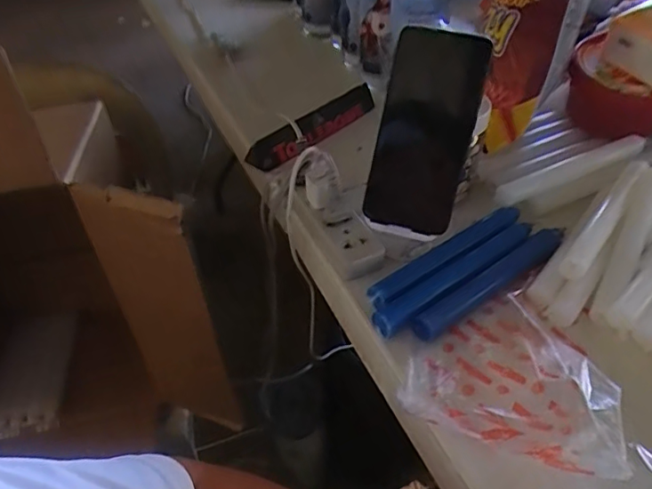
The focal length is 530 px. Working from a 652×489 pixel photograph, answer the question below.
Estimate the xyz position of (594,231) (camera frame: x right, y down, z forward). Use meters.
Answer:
(0.256, -0.012, 0.505)

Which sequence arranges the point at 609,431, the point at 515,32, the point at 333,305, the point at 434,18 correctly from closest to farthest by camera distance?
the point at 609,431, the point at 333,305, the point at 515,32, the point at 434,18

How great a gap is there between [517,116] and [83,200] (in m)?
0.476

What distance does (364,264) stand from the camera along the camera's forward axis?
48.9cm

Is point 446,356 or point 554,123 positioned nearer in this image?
point 446,356

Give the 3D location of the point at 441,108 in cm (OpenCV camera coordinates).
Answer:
(10.1, -11.9, 46.3)

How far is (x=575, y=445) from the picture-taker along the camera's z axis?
0.350 m

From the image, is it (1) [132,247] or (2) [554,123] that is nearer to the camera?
(1) [132,247]

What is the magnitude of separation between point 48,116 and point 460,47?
0.551m

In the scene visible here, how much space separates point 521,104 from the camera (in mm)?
592

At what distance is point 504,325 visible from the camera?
45.5 centimetres

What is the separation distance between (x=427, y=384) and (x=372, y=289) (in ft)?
0.331

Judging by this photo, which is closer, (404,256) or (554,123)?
(404,256)

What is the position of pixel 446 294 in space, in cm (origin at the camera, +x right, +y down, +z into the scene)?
(10.5, 4.4, 45.9)

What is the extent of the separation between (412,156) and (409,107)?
44 mm

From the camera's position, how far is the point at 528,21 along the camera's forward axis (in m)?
0.577

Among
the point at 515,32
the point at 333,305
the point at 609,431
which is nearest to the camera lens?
the point at 609,431

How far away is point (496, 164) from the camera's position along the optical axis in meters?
0.617

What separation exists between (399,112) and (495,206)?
163 millimetres

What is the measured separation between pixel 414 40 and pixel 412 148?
93 millimetres

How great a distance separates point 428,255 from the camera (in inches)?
19.57

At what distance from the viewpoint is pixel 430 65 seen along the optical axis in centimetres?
46.1

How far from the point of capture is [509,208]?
55.6 cm
